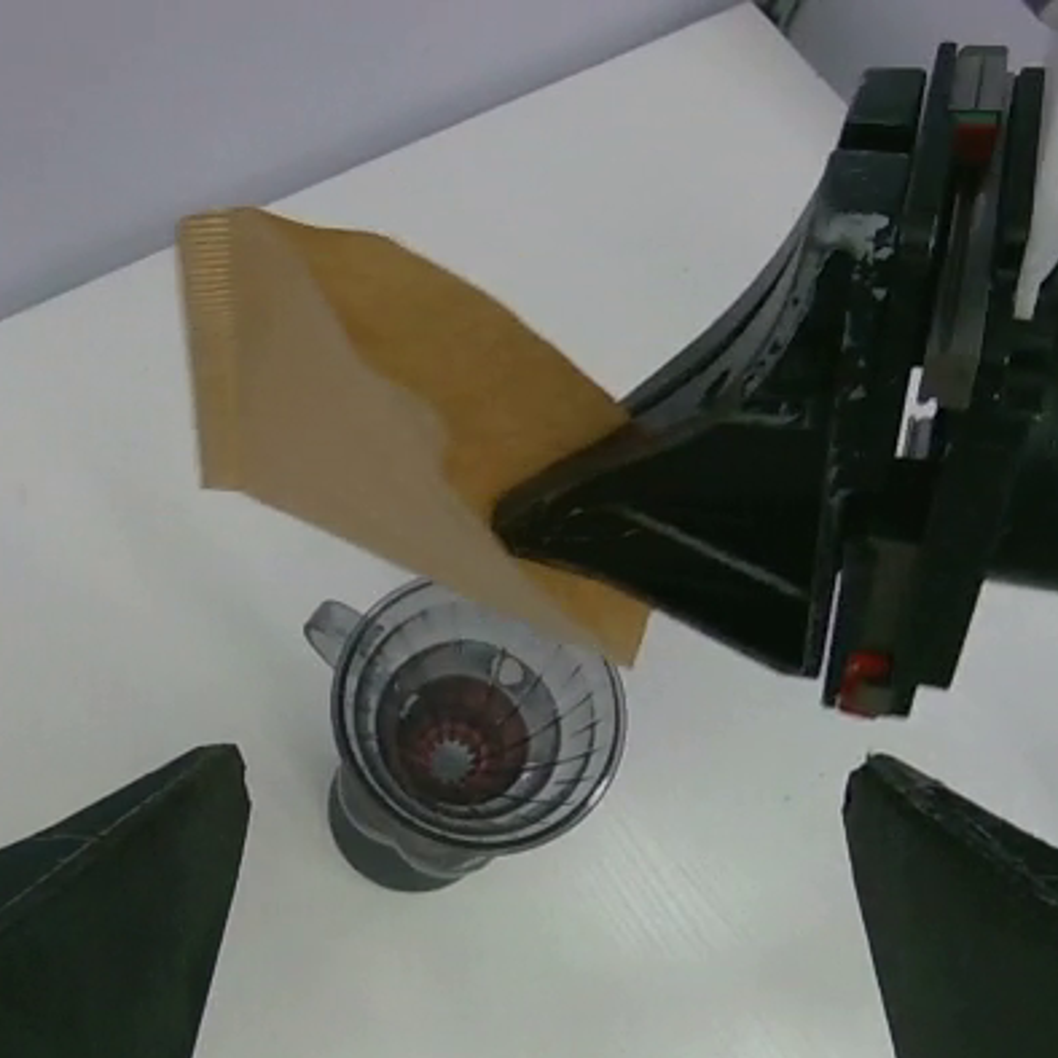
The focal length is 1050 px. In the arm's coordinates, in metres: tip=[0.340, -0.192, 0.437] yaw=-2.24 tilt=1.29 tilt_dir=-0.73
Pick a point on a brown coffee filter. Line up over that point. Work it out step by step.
Brown coffee filter: pixel (377, 401)
Spot straight below the gripper: (385, 1010)
Offset right in the picture ≈ -0.027 m
Offset up in the picture ≈ 0.084 m
Picture right, in the arm's axes = (cos(yaw), sin(yaw)) = (cos(-2.24), sin(-2.24)) = (-0.620, -0.784)
Picture up, in the arm's axes = (-sin(yaw), cos(yaw)) = (0.784, -0.620)
Move = offset right × picture right + offset up × picture up = -0.027 × (-0.620, -0.784) + 0.084 × (0.784, -0.620) = (0.083, -0.031) m
Target = tip + move = (0.340, -0.192) + (0.083, -0.031) = (0.423, -0.223) m
Distance to move = √(0.083² + (-0.031)²) = 0.089 m
Lined up already (within 0.02 m)? 0.089 ≥ 0.02, so no
